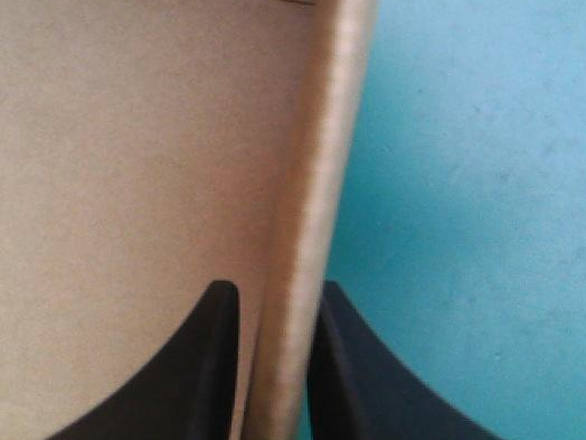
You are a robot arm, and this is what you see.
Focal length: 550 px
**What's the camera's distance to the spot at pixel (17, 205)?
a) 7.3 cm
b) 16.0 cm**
b

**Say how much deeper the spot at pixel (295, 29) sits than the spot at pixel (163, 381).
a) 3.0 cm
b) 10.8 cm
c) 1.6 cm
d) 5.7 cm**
d

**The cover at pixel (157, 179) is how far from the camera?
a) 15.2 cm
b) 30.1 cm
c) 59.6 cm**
a

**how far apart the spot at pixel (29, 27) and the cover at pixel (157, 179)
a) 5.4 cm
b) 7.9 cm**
a

